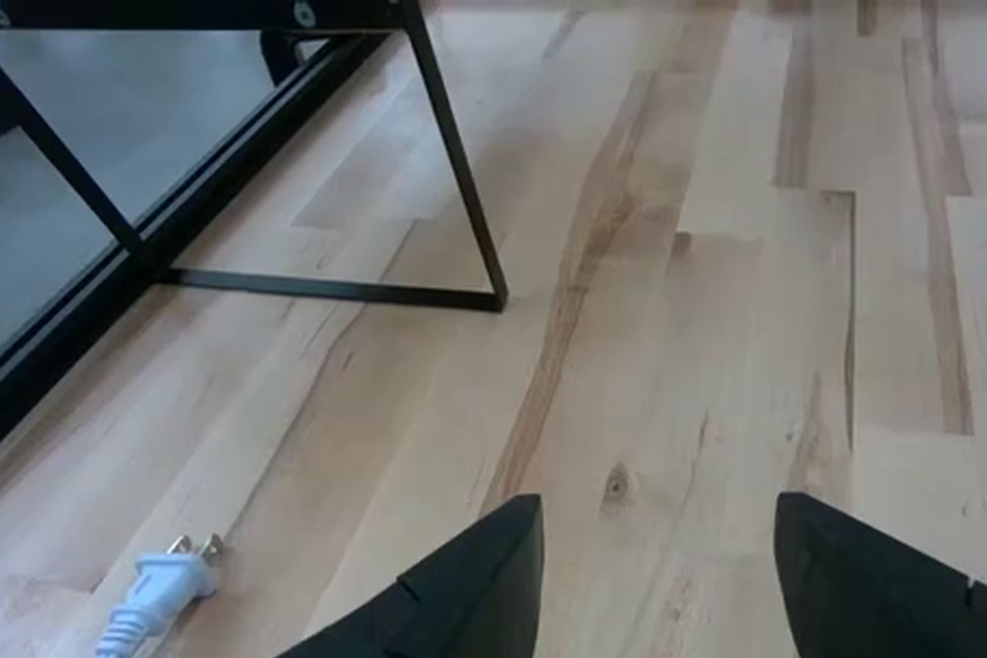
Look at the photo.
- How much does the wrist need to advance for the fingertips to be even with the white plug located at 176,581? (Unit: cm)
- about 10.1 cm
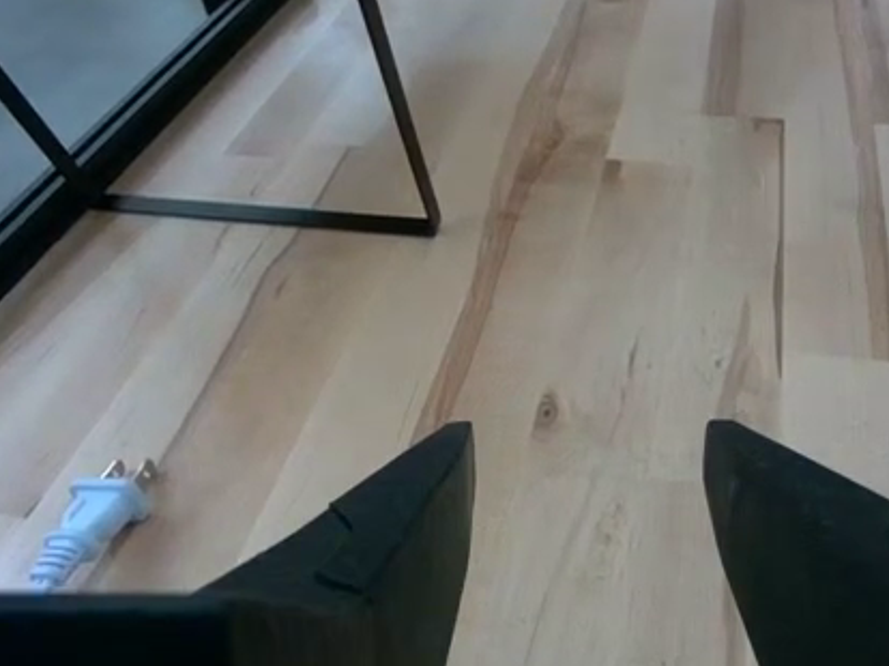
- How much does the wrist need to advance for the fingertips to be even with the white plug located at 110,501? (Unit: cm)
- about 10.2 cm
